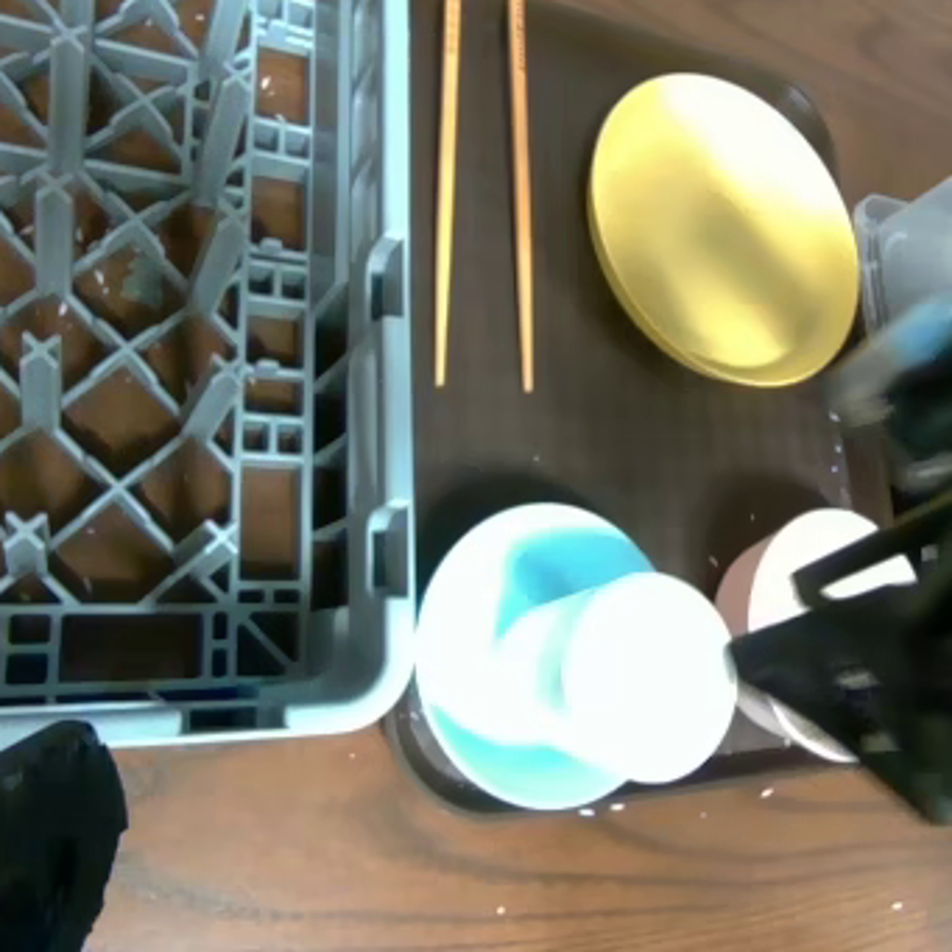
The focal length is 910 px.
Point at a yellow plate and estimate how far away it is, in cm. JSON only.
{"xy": [724, 238], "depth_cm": 51.7}
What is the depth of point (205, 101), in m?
0.38
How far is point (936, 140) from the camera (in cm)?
64.2
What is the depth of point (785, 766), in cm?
46.2
